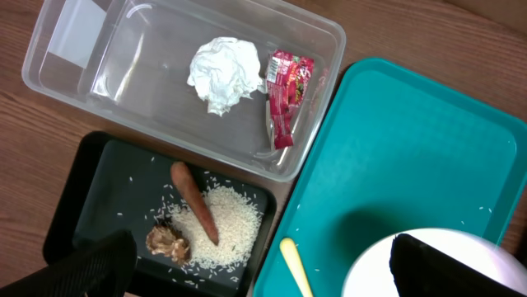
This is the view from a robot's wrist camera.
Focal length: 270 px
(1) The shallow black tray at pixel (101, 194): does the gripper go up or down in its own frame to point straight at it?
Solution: Down
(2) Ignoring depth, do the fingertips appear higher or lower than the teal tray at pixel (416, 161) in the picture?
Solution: Lower
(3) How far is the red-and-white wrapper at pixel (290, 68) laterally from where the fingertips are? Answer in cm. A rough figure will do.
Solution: Right 3 cm
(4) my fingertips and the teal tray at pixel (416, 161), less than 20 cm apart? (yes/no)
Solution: No
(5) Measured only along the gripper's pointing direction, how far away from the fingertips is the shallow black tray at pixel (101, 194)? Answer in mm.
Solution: 243 mm
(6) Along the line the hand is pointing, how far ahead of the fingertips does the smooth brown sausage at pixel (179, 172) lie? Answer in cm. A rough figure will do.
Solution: 24 cm
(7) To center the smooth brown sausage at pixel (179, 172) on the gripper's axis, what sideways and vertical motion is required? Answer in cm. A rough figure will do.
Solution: Left 11 cm and down 11 cm
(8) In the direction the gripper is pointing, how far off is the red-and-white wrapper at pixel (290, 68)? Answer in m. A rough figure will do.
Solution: 0.31 m
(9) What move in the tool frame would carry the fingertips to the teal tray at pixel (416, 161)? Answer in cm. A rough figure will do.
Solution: Right 23 cm, down 12 cm and forward 28 cm
